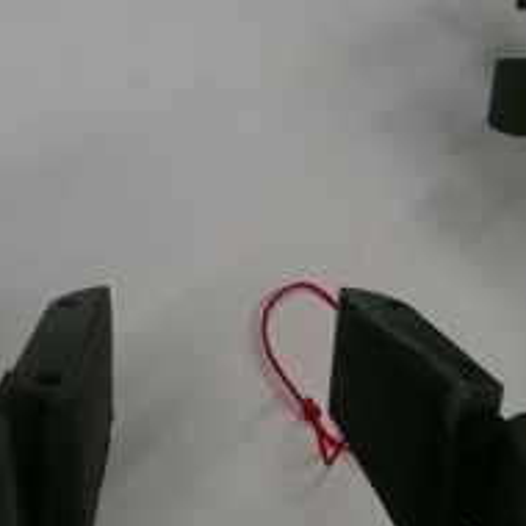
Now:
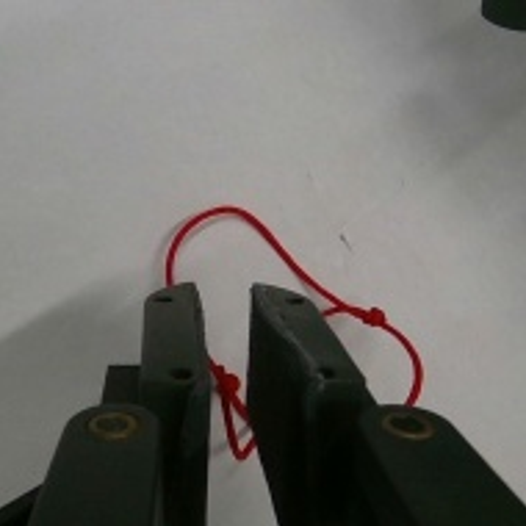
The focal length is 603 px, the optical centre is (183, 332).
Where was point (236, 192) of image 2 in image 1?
[306, 270]
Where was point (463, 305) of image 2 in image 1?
[494, 352]
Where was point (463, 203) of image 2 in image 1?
[486, 270]
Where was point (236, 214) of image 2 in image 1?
[308, 288]
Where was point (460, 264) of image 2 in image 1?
[489, 319]
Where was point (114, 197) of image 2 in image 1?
[222, 279]
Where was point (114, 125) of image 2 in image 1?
[218, 228]
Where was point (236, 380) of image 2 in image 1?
[320, 410]
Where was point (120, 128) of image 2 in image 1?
[222, 230]
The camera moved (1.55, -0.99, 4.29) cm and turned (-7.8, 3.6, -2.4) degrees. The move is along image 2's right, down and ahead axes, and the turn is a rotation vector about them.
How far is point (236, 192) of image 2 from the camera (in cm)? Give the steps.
Match in image 1: (306, 270)
Lens distortion: small
Without the rotation = (306, 270) rotated by (7.8, -3.6, 2.4) degrees = (274, 191)
Shift in x = 274 - 236 = 38 px
Pixels from centre = 274 - 183 = 91 px
Depth = (focal length * move right - pixels from centre * move ahead) / shift = (603 * 1.55 - 91 * 4.29) / 38 = (934.65 - 390.39) / 38 = 544.26 / 38 = 14.3 cm
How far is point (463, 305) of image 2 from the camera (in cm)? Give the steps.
Match in image 1: (494, 352)
Lens distortion: small
Without the rotation = (494, 352) rotated by (7.8, -3.6, 2.4) degrees = (449, 282)
Shift in y = 282 - 305 = -23 px
Pixels from centre = 282 - 332 = -50 px
Depth = (focal length * move down - pixels from centre * move ahead) / shift = (603 * (-0.99) - (-50) * 4.29) / (-23) = (-596.97 - (-214.5)) / (-23) = -382.47 / (-23) = 16.6 cm
